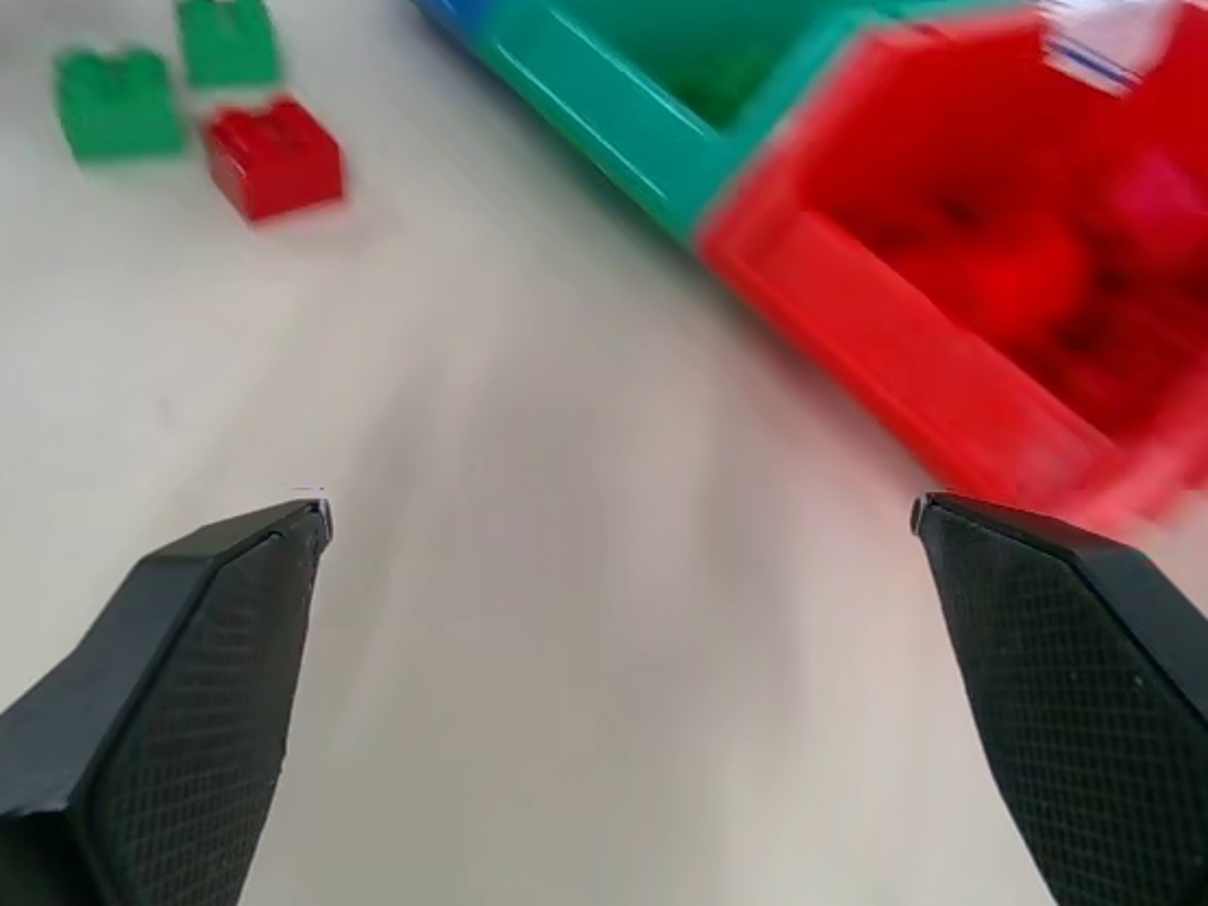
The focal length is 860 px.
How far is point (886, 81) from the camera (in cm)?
21.1
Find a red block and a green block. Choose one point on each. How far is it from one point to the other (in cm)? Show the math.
Red block: pixel (273, 160), depth ≈ 25.0 cm
Green block: pixel (223, 31), depth ≈ 29.6 cm
Gap in the image plane ≈ 6.9 cm
Depth gap = 29.6 - 25.0 = 4.6 cm
Straight-line distance = √(gap in the image plane² + depth gap²) = √(6.9² + 4.6²) = 8.3 cm
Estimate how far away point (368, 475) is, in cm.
20.4
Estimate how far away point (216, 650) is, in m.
0.071
